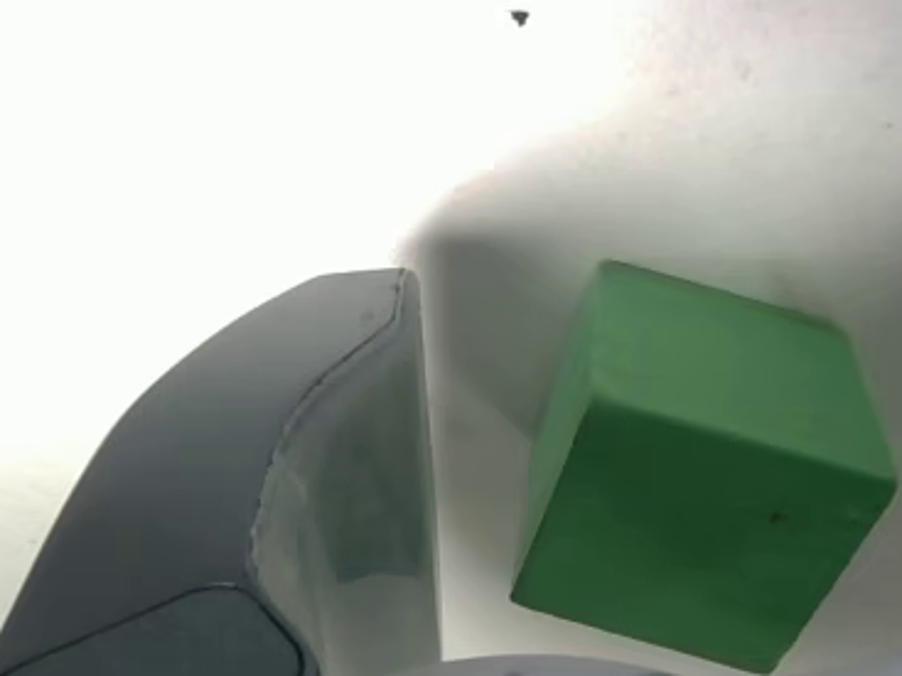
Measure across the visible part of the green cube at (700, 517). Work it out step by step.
True size ≈ 5.4 cm
Edge pixels: (664, 645), (762, 303)
Size in the image = √((762 − 664)² + (645 − 303)²) = 356 px
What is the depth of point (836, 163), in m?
0.137
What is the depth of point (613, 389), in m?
0.121
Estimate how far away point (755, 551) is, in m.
0.125
